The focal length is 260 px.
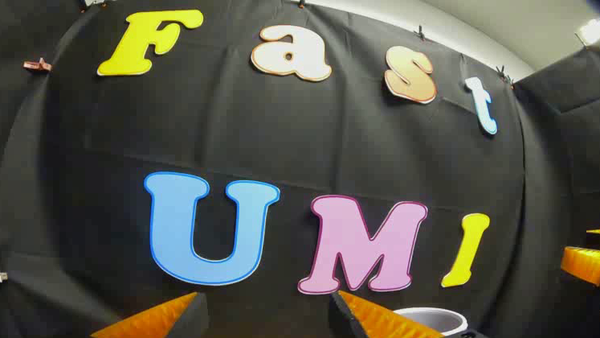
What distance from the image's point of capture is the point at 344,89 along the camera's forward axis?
658mm

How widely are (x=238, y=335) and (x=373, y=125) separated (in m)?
0.72

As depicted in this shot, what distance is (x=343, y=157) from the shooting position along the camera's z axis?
2.062 ft

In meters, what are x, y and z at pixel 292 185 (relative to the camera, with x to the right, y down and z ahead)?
(-0.016, 0.043, 0.597)

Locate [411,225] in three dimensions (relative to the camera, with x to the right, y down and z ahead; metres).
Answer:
(0.306, 0.168, 0.634)

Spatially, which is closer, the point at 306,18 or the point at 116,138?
the point at 116,138

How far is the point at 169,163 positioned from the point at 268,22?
551 millimetres

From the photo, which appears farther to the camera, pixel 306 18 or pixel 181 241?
pixel 306 18

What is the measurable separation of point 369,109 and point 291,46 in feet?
1.00

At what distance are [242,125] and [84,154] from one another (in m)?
0.45

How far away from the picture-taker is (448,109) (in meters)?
0.71

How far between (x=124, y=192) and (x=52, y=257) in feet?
1.24

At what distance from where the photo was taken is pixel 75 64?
1.732 ft

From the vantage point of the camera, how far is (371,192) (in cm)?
63.0

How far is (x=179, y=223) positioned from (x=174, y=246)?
0.217 ft

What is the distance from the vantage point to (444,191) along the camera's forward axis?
669 mm

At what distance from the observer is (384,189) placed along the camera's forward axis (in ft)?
2.09

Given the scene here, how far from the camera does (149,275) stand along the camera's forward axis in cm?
50.6

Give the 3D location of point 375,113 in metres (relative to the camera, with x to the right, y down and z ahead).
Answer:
(0.207, -0.169, 0.664)

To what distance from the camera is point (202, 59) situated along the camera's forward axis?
60.0 centimetres
